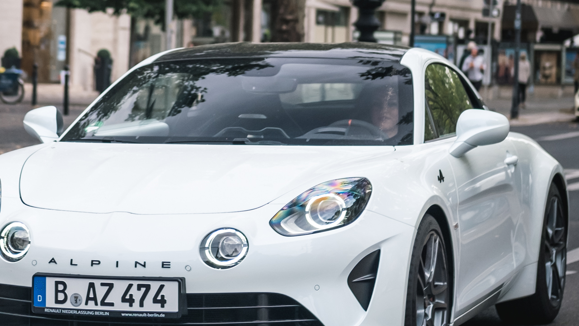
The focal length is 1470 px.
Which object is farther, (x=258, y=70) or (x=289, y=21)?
(x=289, y=21)

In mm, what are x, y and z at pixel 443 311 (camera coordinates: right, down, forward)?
(593, 572, 5711)

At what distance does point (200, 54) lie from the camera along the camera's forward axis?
6667mm

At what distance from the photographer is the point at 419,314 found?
5.49 metres

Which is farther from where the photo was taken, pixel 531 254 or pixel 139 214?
pixel 531 254

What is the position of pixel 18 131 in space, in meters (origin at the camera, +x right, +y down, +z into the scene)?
(-4.19, -0.49, 22.77)

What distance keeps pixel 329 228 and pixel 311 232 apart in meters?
0.07

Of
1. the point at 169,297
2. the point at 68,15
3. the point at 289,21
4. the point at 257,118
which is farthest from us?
the point at 68,15

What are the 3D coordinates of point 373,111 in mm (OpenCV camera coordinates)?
(347, -212, 6124)

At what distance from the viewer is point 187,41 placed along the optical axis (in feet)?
140

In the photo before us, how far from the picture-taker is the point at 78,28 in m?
41.5

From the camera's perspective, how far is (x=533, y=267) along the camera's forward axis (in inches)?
277

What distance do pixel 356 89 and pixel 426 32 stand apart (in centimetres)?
5097

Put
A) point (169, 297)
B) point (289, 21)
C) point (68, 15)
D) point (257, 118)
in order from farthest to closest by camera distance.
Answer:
point (68, 15)
point (289, 21)
point (257, 118)
point (169, 297)

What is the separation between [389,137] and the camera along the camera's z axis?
5.98 m

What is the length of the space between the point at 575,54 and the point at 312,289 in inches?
2472

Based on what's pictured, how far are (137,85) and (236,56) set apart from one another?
0.46 meters

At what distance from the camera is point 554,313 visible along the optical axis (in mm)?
7361

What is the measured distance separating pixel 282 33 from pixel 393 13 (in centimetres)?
2981

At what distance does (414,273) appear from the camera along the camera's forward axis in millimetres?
5307

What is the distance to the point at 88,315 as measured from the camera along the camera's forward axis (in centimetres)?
506

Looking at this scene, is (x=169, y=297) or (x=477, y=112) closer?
(x=169, y=297)

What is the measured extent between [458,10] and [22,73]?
30.5m
